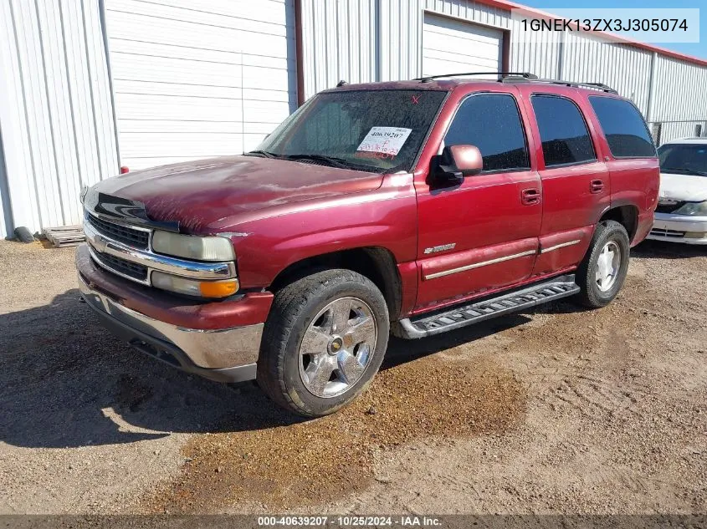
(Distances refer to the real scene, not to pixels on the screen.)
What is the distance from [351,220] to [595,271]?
3.05 meters

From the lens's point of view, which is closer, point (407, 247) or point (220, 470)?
point (220, 470)

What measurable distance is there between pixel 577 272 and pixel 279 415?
3.21m

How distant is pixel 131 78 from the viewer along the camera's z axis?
856 centimetres

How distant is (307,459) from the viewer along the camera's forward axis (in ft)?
10.0

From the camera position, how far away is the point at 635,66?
742 inches

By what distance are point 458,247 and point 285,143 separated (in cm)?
158

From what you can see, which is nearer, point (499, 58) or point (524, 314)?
point (524, 314)

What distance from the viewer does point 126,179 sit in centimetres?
371

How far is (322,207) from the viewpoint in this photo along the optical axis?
3.20 meters

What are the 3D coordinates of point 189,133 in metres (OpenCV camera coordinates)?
(-2.60, -2.09, 9.30)

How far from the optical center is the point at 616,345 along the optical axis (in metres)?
4.76

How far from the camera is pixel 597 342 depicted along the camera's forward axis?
4.83 meters

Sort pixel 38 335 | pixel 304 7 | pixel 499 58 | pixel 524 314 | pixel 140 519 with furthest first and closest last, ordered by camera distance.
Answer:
pixel 499 58
pixel 304 7
pixel 524 314
pixel 38 335
pixel 140 519

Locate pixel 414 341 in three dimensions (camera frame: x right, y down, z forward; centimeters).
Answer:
(49, 62, 471)

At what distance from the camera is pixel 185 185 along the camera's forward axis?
334cm

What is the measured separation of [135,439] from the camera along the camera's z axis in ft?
10.6

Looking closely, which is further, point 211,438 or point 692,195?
point 692,195

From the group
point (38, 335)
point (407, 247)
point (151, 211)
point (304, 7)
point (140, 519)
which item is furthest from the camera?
point (304, 7)

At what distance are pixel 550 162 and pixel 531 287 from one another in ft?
3.32

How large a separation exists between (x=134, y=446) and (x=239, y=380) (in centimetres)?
69

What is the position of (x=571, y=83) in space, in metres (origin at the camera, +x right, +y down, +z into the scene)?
(1.97, -1.65, 5.30)

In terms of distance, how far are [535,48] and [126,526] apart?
49.8 feet
